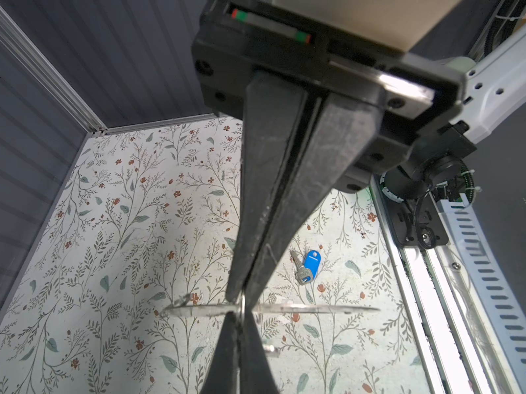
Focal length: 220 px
How far to go forward till I'm level with the blue tag?

8.3in

The blue tag sits on which side of the fingers, left or right?

right

